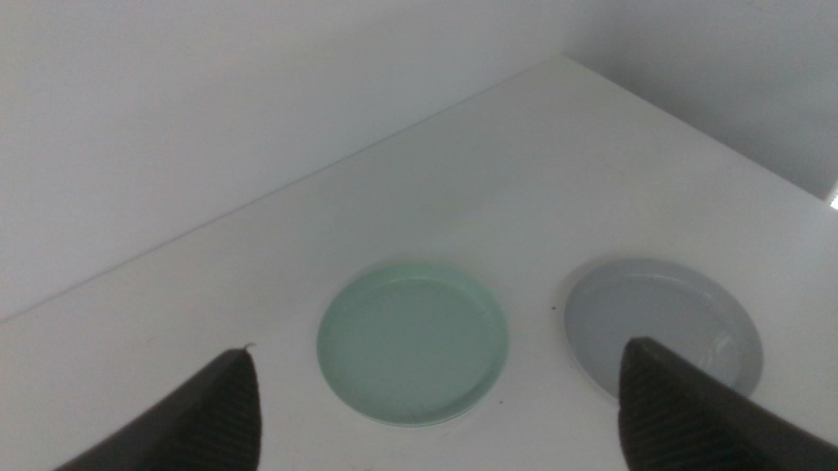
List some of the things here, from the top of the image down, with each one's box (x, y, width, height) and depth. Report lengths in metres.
1. gray plate: [564, 259, 198, 137]; 0.605 m
2. green plate: [317, 263, 191, 164]; 0.586 m

